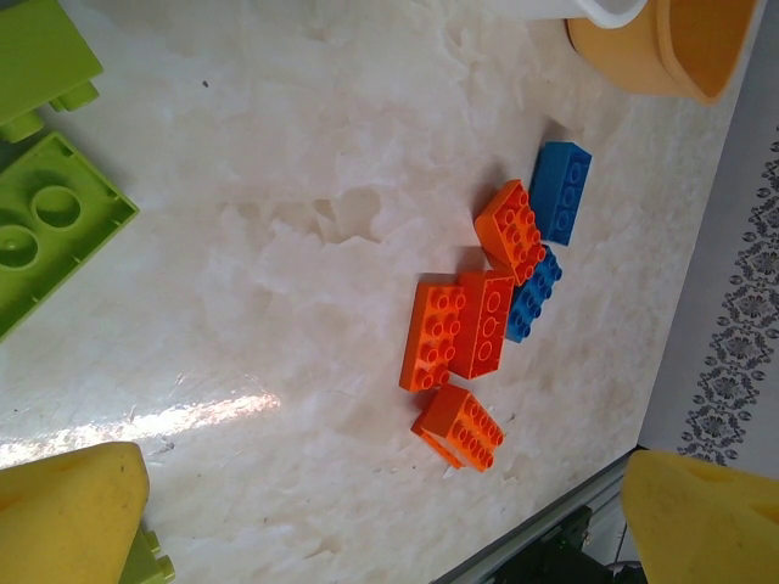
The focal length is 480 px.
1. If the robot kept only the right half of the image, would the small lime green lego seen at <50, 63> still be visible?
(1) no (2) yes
(1)
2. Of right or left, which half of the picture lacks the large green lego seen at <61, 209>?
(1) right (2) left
(1)
